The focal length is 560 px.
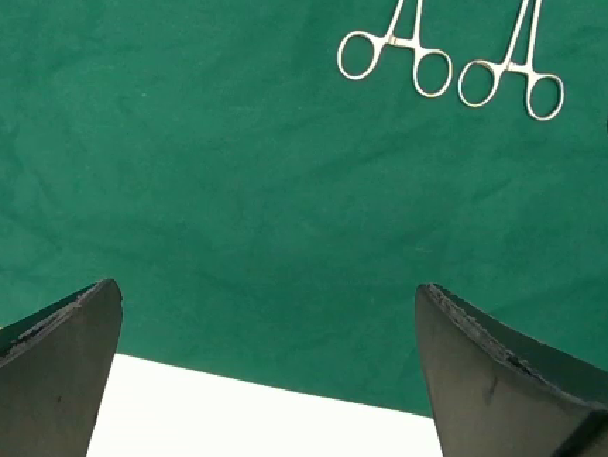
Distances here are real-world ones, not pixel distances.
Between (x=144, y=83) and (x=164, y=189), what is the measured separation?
6.4cm

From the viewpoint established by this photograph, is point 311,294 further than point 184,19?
Yes

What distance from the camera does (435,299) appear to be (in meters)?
0.133

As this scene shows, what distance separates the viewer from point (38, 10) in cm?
31.7

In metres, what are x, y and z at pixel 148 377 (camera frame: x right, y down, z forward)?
(-0.103, 0.098, 0.363)

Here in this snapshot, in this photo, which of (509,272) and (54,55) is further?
(509,272)

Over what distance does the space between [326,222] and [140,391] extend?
16.7cm

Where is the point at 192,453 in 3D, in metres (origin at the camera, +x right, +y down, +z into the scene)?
(-0.076, 0.154, 0.375)

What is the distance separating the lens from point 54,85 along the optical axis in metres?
0.325

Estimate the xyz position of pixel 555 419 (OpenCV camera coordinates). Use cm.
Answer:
(3.3, 2.5, 7.3)

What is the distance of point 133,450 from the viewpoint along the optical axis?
37.2 cm

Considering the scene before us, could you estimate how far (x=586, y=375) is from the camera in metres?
0.085

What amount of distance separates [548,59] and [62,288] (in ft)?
1.093

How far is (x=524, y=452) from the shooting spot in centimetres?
8.2

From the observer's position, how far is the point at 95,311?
0.419 feet

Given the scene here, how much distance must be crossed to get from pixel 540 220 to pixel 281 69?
0.623 ft

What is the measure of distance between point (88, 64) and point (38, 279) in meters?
0.138

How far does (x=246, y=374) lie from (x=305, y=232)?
0.103 meters

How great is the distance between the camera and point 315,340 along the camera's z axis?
36.4 cm

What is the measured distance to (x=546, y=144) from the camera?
1.146 feet
